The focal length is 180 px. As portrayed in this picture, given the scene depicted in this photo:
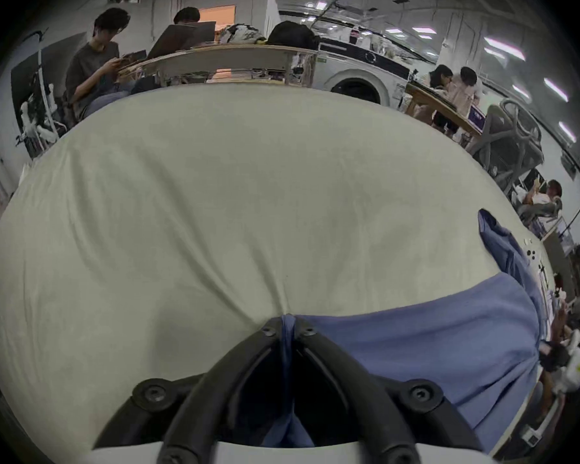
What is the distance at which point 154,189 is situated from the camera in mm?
161

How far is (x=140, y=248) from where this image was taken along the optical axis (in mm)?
121

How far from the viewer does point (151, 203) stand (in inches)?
5.91

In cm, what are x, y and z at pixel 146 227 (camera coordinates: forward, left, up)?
(13.3, 12.9, 0.5)

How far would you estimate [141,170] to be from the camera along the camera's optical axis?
0.177 metres

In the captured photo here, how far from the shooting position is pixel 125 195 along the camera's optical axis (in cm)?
14.9

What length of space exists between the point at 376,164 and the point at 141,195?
31.5 centimetres

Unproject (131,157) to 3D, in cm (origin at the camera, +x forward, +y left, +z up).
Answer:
(18.9, 22.9, 11.2)

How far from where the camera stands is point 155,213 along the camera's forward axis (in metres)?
0.146

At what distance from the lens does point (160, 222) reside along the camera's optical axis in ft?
0.466

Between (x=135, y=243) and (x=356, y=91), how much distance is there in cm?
129.2

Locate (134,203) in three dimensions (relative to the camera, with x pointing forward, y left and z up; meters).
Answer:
(0.145, 0.160, 0.031)

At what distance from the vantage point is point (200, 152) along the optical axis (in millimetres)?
209

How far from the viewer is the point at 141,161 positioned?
7.30 inches
